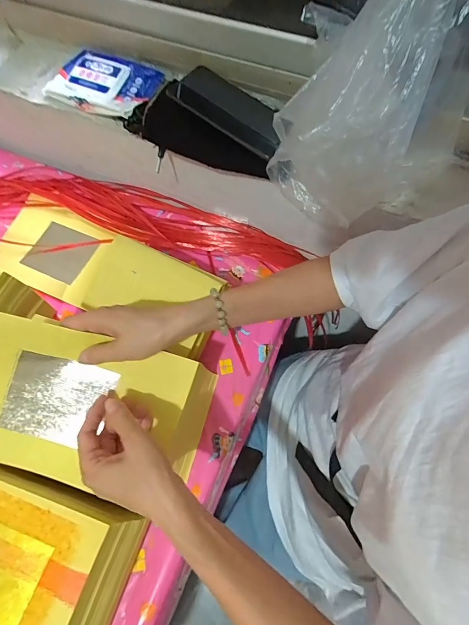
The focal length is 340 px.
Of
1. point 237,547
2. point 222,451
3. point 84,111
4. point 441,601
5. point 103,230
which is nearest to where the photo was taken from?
point 441,601

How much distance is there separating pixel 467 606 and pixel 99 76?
0.666 metres

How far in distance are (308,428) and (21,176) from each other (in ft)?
2.135

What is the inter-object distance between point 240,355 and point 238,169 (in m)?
0.255

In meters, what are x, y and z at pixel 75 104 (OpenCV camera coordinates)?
(-0.229, -0.303, 0.496)

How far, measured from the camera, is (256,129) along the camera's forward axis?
0.525 m

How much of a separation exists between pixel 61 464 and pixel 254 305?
27.2 cm

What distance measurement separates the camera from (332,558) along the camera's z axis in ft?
1.550

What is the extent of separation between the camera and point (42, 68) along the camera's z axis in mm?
549

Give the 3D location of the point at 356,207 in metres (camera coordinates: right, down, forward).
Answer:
(0.131, -0.113, 0.354)

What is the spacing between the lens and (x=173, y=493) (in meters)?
0.298

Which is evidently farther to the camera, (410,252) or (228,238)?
(228,238)

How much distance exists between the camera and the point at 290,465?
57.6cm

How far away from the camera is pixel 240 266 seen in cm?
54.0

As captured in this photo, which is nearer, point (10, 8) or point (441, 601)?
point (441, 601)

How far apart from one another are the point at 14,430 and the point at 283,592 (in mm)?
311

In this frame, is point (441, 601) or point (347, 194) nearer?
point (441, 601)

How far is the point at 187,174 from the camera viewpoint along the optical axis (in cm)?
51.2

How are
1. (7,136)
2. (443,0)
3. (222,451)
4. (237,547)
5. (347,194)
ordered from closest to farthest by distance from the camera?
(443,0), (237,547), (347,194), (222,451), (7,136)

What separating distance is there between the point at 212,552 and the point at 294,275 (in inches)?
10.79

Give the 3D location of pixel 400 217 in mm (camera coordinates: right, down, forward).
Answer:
(208, -118, 411)

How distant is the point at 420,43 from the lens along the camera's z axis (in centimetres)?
24.6

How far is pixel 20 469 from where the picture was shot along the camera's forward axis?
381 mm
